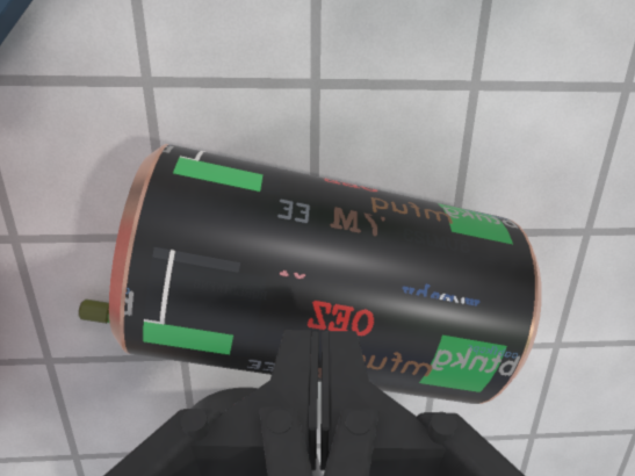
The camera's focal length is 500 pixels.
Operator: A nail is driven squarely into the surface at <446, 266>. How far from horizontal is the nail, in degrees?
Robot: 47
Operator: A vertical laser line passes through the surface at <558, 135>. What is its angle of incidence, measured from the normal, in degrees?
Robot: 0
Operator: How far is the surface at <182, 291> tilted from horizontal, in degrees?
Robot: 12
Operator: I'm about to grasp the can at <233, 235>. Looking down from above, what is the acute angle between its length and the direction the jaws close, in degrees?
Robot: 13
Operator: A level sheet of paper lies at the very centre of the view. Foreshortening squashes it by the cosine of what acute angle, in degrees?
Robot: 23
